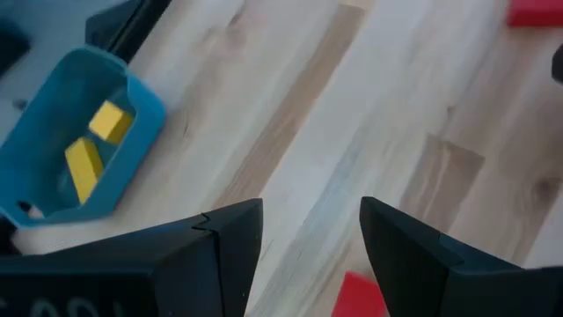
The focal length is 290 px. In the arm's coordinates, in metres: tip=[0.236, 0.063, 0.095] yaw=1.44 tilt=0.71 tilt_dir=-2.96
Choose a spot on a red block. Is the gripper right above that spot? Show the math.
Red block: pixel (361, 295)
Spot straight below the gripper: (337, 232)
Offset right in the picture: about 0.014 m
Offset up in the picture: about -0.042 m
Picture right, in the arm's axes = (cos(yaw), sin(yaw)) = (cos(1.44), sin(1.44)) = (0.130, 0.991)
Picture up, in the arm's axes = (-sin(yaw), cos(yaw)) = (-0.991, 0.130)
Move = offset right * picture right + offset up * picture up = 0.014 * (0.130, 0.991) + (-0.042) * (-0.991, 0.130) = (0.043, 0.008) m
New position = tip + move = (0.236, 0.063) + (0.043, 0.008) = (0.279, 0.071) m
Length of the move = sqrt(0.043^2 + 0.008^2) = 0.044 m
Lined up (within 0.02 m)? 0.044 >= 0.02, so no
